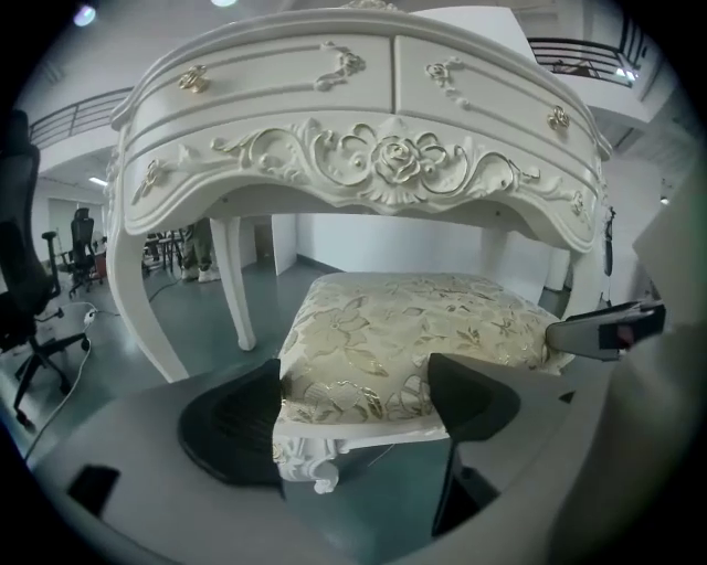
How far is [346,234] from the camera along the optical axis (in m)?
1.326

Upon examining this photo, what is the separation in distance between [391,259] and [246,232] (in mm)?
1688

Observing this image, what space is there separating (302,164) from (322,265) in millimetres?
1562

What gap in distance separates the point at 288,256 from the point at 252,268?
1.415 feet

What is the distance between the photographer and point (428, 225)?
0.845m

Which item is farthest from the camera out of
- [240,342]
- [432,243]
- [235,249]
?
[432,243]

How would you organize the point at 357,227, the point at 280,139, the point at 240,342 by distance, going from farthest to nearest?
the point at 357,227
the point at 240,342
the point at 280,139

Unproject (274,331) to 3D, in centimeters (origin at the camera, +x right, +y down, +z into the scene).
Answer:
(-41.1, 26.9, 77.8)

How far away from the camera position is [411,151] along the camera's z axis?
0.365 ft

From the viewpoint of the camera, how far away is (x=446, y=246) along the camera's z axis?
0.794m

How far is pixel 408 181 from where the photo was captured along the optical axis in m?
0.120

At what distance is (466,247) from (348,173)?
81.6 centimetres

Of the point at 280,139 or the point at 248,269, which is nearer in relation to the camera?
the point at 280,139

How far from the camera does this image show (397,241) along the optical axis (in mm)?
1010

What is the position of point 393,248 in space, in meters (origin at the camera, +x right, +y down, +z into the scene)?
(0.246, -0.192, 1.038)

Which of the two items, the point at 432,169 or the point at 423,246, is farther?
the point at 423,246

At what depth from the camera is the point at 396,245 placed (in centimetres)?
101.9

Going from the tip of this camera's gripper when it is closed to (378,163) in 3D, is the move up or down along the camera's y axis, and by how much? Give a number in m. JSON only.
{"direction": "up", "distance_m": 0.144}

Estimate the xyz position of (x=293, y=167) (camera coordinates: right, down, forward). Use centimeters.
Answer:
(-5.1, -9.3, 11.8)

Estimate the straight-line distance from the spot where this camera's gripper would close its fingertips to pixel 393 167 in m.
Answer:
0.143

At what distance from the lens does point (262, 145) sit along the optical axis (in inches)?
4.24

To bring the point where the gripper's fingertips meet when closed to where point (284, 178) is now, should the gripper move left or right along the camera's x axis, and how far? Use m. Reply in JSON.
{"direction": "left", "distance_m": 0.068}

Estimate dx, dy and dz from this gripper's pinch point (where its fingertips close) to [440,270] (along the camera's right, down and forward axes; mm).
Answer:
(453, -97, 737)

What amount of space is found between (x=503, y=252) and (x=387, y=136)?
1.949ft

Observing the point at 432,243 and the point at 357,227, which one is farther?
the point at 357,227

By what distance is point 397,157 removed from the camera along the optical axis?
0.365 ft

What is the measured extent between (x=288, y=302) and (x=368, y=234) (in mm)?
728
